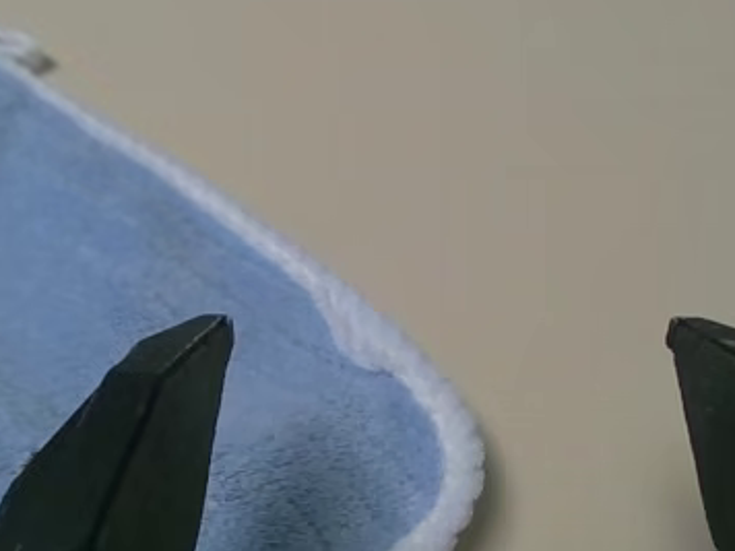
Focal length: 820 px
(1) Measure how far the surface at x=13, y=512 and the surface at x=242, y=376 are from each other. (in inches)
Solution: It's about 3.5 in.
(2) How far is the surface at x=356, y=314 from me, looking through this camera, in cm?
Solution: Roughly 17.9 cm.
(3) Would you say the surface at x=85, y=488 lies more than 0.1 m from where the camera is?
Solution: No
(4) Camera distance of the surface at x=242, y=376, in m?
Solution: About 0.167 m from the camera.
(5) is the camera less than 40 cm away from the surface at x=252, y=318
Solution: Yes
